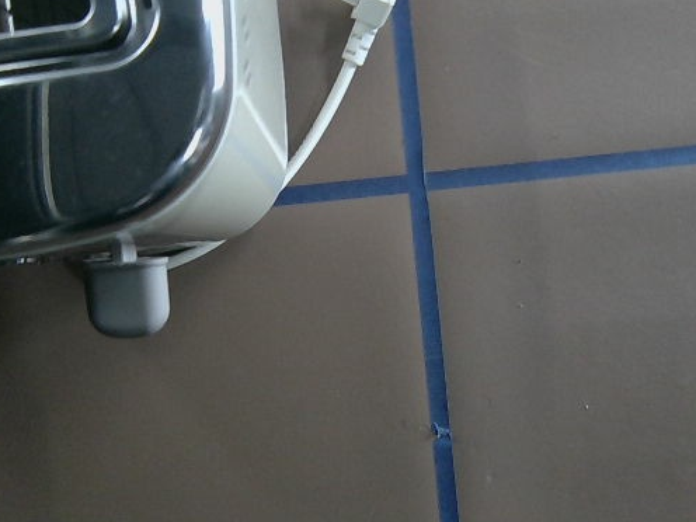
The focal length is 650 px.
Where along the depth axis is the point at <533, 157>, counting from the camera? 0.347 metres
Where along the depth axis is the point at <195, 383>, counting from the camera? 0.349 metres
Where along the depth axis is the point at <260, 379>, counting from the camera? 0.349 metres
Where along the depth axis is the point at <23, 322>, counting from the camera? 0.349 metres
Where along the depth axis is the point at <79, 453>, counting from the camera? 0.350 metres
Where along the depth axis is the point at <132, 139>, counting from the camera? 0.165 metres
